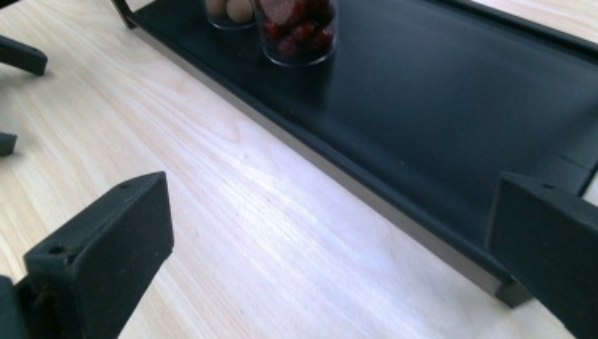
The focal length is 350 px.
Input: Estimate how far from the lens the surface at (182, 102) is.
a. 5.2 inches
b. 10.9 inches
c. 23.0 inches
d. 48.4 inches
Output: b. 10.9 inches
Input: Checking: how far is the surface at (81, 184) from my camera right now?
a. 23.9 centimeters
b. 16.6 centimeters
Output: a. 23.9 centimeters
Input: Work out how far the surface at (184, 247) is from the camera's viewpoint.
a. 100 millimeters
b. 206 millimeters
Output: b. 206 millimeters
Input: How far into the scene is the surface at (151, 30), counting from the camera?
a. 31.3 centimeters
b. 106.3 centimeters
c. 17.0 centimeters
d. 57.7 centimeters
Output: a. 31.3 centimeters
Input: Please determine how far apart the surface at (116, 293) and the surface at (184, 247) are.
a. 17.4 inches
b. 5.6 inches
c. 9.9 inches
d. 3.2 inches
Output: b. 5.6 inches
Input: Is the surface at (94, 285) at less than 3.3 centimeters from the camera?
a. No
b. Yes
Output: a. No
